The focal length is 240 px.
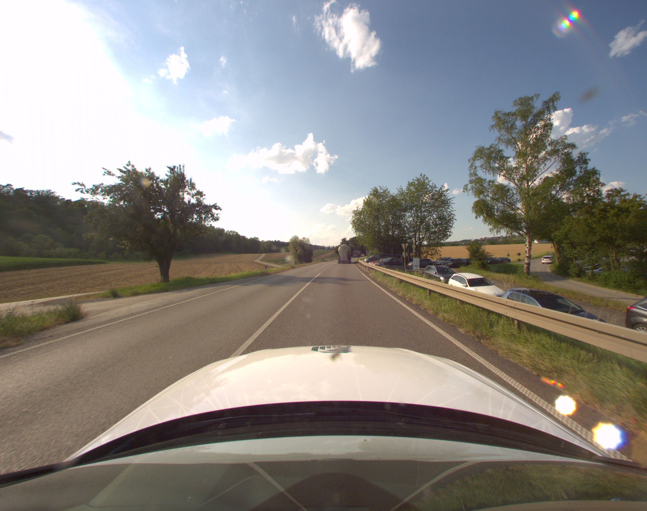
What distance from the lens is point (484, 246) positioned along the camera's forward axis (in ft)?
108

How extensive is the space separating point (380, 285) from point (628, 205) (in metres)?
26.8

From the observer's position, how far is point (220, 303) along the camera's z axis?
8.19 meters

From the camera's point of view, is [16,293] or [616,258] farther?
[16,293]

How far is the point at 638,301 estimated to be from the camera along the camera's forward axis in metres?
9.24

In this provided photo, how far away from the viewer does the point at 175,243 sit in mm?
20148

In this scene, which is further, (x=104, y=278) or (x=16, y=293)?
(x=104, y=278)

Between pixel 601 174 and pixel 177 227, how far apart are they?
34774 mm

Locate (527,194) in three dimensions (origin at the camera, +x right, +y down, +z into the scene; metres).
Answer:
(14.89, -4.36, 18.06)

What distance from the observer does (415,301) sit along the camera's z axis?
26.1 feet

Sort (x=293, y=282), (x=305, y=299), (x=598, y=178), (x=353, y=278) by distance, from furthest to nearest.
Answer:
1. (x=598, y=178)
2. (x=353, y=278)
3. (x=293, y=282)
4. (x=305, y=299)

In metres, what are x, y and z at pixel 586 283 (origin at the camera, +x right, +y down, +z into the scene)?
(27.56, 3.07, 25.83)

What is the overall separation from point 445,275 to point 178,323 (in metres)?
18.9

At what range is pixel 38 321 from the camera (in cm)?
569

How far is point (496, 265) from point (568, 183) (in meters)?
22.1

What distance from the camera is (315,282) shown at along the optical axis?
14163mm

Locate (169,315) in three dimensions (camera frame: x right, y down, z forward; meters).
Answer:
(-4.31, 1.65, 6.56)

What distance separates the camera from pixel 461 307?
563 cm

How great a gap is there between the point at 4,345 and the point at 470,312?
8.95 m

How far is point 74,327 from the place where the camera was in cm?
564

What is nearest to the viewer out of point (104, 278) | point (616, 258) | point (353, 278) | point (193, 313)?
point (193, 313)

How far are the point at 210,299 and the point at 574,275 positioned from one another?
39526 millimetres

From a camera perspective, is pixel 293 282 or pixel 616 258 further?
pixel 616 258
